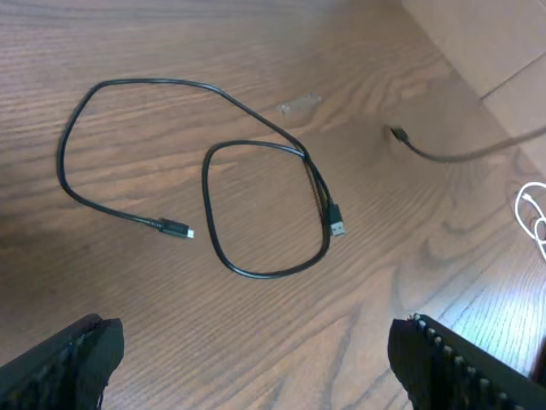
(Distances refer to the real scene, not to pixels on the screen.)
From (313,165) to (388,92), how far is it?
0.846ft

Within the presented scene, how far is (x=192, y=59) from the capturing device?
0.403 meters

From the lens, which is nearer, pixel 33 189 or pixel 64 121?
pixel 33 189

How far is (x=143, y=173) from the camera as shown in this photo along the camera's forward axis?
0.310m

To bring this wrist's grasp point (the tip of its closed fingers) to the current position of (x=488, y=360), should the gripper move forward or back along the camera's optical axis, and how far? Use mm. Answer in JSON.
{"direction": "back", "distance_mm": 22}

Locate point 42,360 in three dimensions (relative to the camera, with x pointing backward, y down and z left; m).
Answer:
(-0.070, 0.030, 0.045)

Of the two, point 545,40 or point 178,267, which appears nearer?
point 178,267

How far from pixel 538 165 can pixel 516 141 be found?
6.2 cm

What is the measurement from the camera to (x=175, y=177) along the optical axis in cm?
32.5

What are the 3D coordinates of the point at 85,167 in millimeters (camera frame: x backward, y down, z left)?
(-286, -29, 148)

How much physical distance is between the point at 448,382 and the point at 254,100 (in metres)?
0.381

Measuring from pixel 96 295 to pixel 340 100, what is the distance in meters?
0.396

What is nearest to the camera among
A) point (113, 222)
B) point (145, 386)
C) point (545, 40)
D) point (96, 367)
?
point (96, 367)

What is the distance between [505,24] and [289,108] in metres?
0.540

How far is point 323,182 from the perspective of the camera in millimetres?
410

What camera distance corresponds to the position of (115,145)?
309 millimetres

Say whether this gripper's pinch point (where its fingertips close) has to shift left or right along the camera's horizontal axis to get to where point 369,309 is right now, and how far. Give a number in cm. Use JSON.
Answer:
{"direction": "right", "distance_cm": 9.9}

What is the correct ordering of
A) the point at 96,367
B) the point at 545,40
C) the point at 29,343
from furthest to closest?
the point at 545,40 > the point at 29,343 > the point at 96,367

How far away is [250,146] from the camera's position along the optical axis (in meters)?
0.387

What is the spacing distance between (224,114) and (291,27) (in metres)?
0.231

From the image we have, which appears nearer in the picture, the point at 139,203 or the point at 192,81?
the point at 139,203

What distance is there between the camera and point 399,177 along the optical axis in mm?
497

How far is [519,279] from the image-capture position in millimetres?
531

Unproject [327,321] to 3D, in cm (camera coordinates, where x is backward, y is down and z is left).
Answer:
(-33.5, 10.5, -4.8)

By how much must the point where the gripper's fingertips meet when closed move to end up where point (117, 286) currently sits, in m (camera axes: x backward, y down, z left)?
(-0.164, 0.024, 0.106)

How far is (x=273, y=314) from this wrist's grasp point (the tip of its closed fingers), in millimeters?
225

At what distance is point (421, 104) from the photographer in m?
0.628
